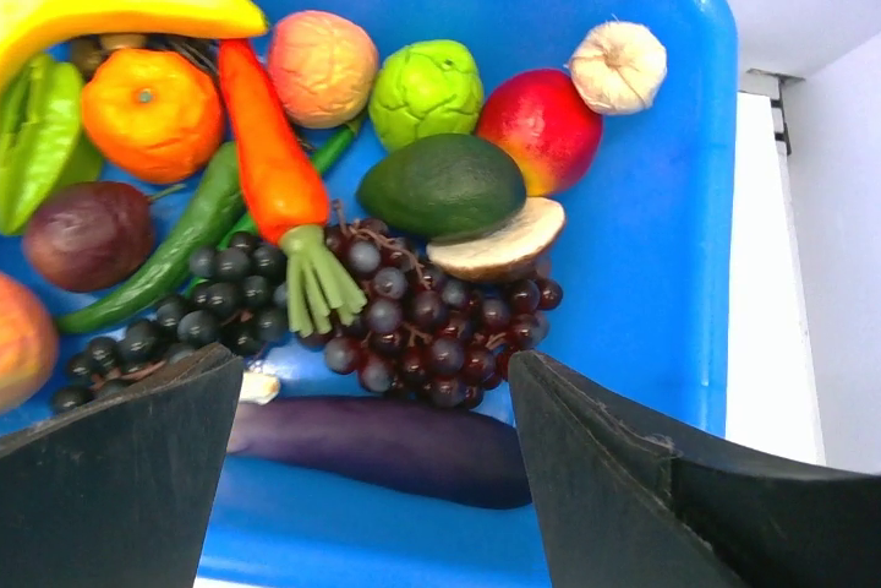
The estimated width of the dark green avocado is 0.06 meters.
The distance of the dark green avocado near (442, 184) from the red apple near (539, 124) is about 0.07 meters.
The bin near (649, 308) and the banana near (87, 25) sit about 0.32 meters from each other.
From the look of it, the green round fruit is 0.29 meters from the camera.
The physical width of the green round fruit comes out to 0.06 meters.
The length of the dark green avocado is about 0.09 meters.
Looking through the camera, the dark green avocado is about 0.27 meters away.
